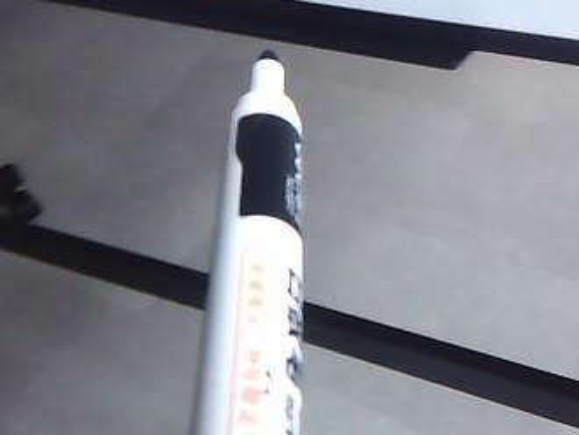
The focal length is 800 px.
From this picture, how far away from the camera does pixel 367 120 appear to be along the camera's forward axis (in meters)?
1.554

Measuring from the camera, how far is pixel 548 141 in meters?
1.438

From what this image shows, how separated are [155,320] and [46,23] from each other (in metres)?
1.056

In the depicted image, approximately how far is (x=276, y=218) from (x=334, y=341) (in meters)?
0.684

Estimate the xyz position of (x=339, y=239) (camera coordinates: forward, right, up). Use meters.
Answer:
(1.347, 0.085, -0.037)

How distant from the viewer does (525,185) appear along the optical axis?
4.490 feet

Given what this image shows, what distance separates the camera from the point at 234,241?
0.387 feet

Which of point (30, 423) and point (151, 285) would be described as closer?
point (151, 285)

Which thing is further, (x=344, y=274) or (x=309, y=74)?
(x=309, y=74)

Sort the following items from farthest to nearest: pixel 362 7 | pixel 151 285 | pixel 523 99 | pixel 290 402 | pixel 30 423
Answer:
pixel 523 99 → pixel 30 423 → pixel 151 285 → pixel 362 7 → pixel 290 402

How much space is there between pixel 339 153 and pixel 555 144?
39.4 cm

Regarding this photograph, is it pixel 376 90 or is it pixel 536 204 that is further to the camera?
pixel 376 90

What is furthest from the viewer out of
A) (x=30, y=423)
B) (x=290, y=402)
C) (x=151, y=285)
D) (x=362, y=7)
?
(x=30, y=423)

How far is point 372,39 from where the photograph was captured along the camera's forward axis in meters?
0.469

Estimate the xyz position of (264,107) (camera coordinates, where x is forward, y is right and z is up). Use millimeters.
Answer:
(138, -4, 19)

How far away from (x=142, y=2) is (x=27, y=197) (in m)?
1.071

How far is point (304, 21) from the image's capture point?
487 mm

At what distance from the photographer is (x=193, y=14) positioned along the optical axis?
0.517 metres

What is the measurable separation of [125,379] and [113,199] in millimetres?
412

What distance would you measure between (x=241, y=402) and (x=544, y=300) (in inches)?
46.10

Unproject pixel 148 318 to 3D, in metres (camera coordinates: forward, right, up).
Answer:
(1.301, -0.226, -0.161)

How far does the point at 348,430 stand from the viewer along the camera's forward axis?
3.528ft

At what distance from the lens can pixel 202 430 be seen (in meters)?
0.098
